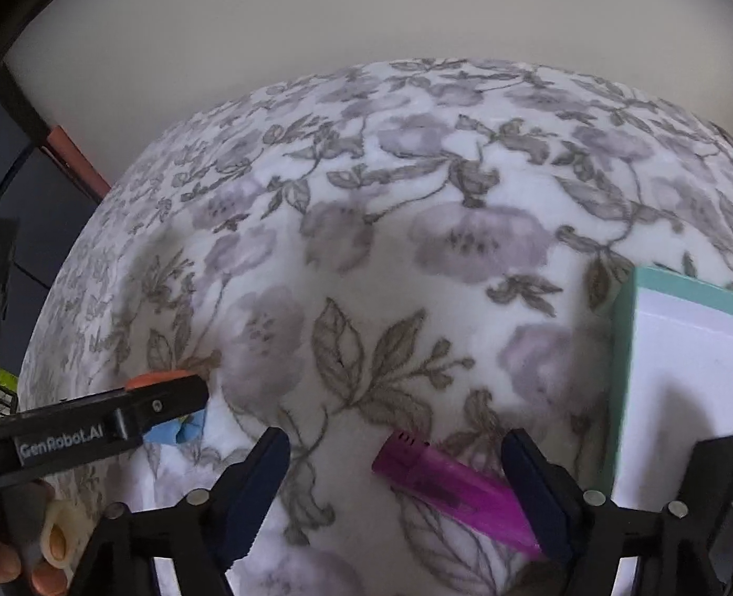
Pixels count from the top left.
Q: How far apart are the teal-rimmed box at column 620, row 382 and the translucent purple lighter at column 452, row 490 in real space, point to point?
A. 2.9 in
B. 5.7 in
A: A
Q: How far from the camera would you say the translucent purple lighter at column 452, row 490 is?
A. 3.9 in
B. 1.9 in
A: A
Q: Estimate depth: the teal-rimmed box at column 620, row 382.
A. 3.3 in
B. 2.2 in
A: A
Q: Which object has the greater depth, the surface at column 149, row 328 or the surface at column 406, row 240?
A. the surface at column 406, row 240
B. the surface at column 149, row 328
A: B
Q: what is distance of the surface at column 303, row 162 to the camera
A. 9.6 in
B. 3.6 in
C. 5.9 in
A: A
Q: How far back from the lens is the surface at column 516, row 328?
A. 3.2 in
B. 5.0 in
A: B
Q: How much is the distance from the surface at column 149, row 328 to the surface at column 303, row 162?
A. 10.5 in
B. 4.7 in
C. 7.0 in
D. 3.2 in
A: C
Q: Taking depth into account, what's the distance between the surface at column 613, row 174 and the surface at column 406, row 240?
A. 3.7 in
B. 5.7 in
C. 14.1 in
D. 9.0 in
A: B
